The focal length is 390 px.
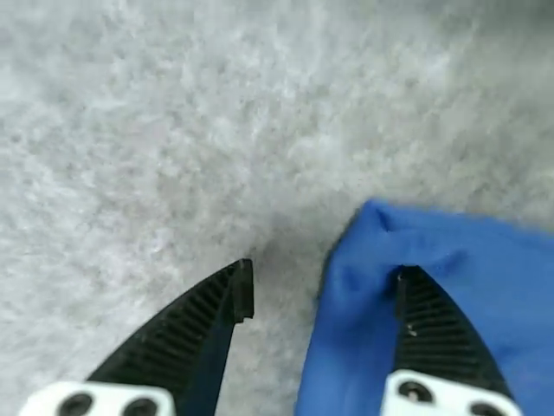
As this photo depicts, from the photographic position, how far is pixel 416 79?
0.100 metres

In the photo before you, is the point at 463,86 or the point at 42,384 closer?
the point at 463,86

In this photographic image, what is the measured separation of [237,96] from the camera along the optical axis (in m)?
0.103

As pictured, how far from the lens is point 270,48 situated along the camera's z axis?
9.8cm

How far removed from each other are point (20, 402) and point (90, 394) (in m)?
0.114

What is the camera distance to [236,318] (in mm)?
116

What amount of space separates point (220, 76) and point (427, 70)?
5.2cm

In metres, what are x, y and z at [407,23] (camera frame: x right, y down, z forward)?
(0.034, -0.043, 0.095)

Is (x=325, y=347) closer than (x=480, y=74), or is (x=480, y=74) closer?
(x=480, y=74)

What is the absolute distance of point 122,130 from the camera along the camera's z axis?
0.107m

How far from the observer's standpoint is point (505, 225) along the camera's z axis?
0.116 meters

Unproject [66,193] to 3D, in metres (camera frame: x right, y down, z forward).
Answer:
(-0.059, -0.003, 0.115)

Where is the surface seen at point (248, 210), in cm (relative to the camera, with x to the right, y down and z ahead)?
(-0.5, 0.2, 11.7)

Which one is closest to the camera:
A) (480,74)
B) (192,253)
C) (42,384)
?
(480,74)

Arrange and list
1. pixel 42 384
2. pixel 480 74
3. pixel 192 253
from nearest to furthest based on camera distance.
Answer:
pixel 480 74, pixel 192 253, pixel 42 384

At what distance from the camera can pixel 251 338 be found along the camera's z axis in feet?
0.458

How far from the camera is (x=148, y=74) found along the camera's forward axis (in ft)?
0.329

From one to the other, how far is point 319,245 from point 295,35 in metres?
0.061

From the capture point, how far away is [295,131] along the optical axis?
10.7 cm

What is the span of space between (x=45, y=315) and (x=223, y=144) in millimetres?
89

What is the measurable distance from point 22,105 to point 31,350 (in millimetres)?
90

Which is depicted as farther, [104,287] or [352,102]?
[104,287]

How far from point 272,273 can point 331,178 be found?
3.7cm
